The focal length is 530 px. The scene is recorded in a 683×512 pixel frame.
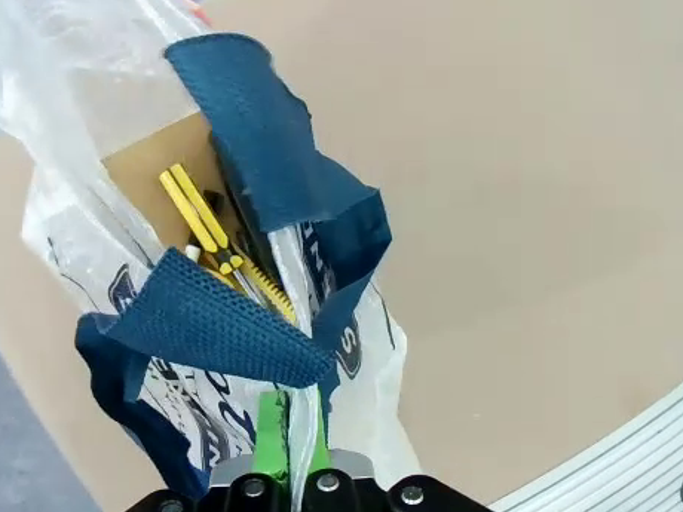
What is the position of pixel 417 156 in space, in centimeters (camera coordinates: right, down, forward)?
(7.1, -9.3, 49.1)

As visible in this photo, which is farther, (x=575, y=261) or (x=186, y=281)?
(x=575, y=261)

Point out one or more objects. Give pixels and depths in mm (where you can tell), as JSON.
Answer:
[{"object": "navy handle", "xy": [221, 340], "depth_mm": 114}, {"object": "flat tan packet", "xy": [152, 172]}]

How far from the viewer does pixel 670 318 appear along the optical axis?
520mm

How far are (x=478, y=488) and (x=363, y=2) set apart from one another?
51.2 cm

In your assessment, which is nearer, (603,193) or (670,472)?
(603,193)

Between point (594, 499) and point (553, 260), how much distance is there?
0.46 meters

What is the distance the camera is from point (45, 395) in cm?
49.3

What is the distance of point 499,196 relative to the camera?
49.8cm

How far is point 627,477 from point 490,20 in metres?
0.69

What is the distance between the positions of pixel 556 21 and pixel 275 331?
19.77 inches

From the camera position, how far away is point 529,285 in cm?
50.9

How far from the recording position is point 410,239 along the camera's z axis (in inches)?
19.63

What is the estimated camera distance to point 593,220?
1.653ft

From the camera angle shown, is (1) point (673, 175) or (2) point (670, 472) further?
(2) point (670, 472)

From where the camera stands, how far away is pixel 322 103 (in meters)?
0.48

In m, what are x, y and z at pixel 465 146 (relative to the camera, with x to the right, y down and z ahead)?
(0.117, -0.105, 0.491)

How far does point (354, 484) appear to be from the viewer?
0.347ft
